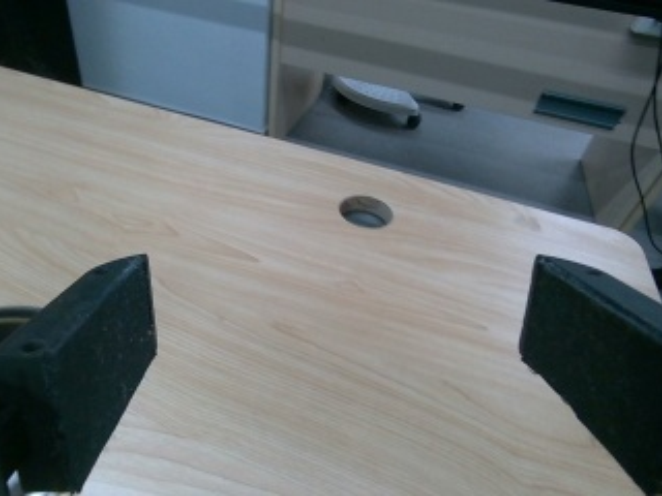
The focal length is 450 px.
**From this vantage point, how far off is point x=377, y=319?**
32.6 cm

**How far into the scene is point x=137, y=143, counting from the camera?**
45.8 cm

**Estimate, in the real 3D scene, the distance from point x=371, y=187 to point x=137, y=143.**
24.8 cm

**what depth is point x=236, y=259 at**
35.1 cm

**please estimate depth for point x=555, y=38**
121.6 cm

